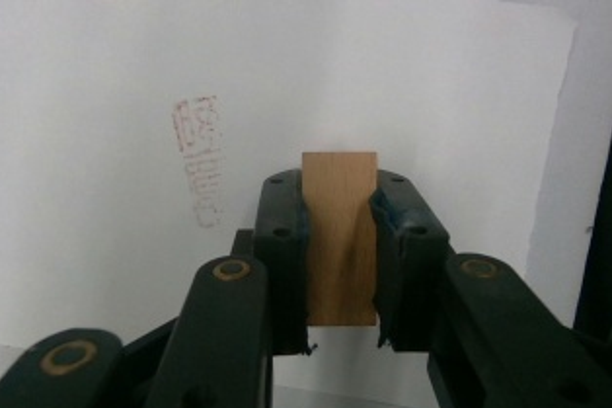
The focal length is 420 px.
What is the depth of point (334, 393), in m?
0.110
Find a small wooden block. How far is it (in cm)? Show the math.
Pixel: (338, 184)
Opposite edges: (340, 153), (340, 325)
Size in pixels = 325 - 153 = 172 px
True size ≈ 3.9 cm
Distance from the camera = focal length · true size / size in pixels = 420 · 3.9 / 172 = 9.5 cm
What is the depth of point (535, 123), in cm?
10.3
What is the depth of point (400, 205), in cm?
8.5
